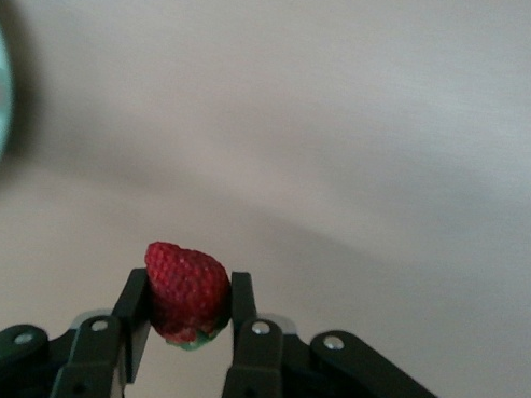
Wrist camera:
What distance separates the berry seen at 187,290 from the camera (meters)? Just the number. 0.139
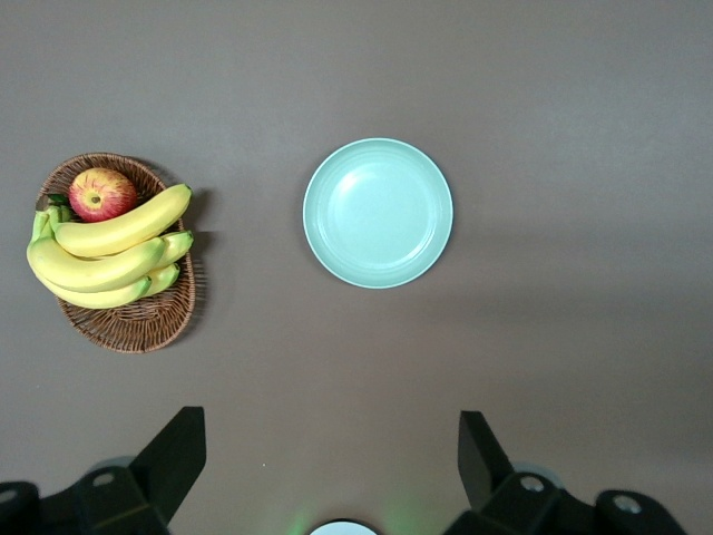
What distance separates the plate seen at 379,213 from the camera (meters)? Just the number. 0.594
